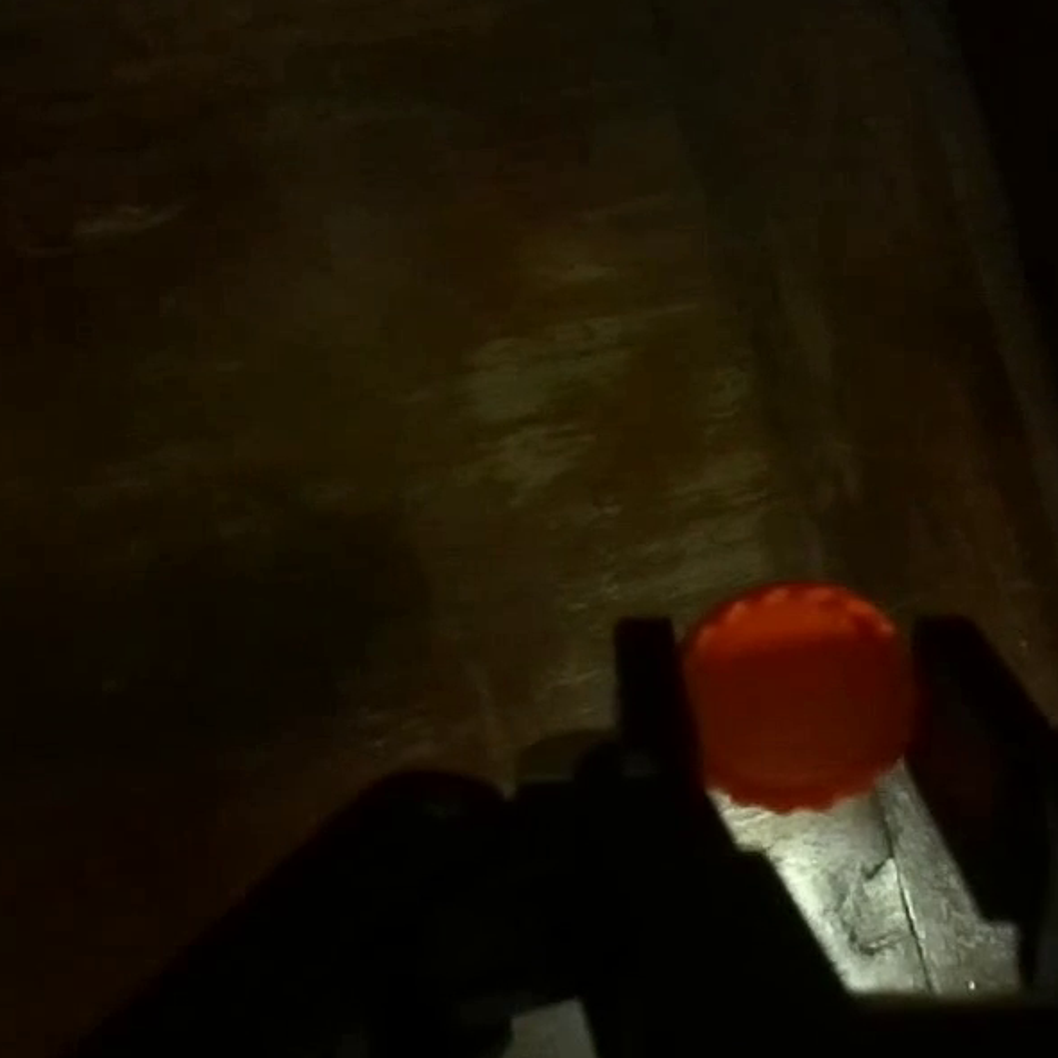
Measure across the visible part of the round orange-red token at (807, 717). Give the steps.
True size: about 2.9 cm
Edges: (780, 585), (825, 806)
Apparent size = sqrt((825 - 780)^2 + (806 - 585)^2) = 226 px
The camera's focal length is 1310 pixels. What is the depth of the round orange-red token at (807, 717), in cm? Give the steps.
Depth = focal length * true size / apparent size = 1310 * 2.9 / 226 = 16.8 cm
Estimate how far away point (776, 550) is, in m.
0.296
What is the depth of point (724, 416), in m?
0.299
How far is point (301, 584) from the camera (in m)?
0.263
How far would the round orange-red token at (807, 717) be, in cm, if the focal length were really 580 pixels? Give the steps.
Depth = focal length * true size / apparent size = 580 * 2.9 / 226 = 7.4 cm
